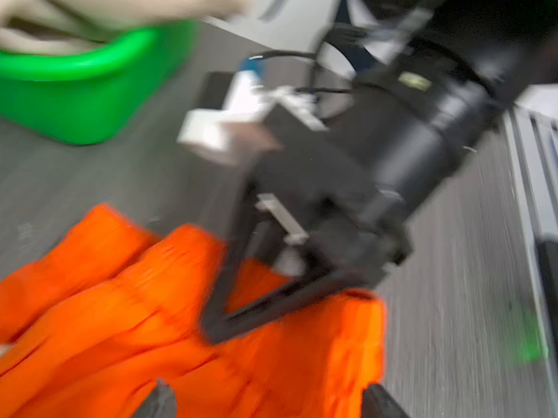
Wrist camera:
Relative to the camera, is pixel (484,356) farther off than pixel (34,20)? yes
what is distance of pixel (517,256) to the camera
In millimetres, please. 319
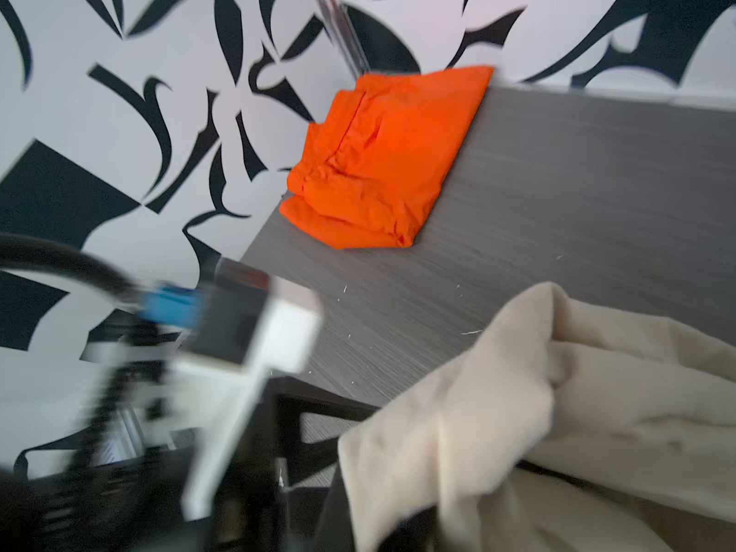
Relative to the camera, is pixel (300,471) farther off than pixel (32,38)? no
what is distance of pixel (93,74) to the camera
In millimetres, please. 410
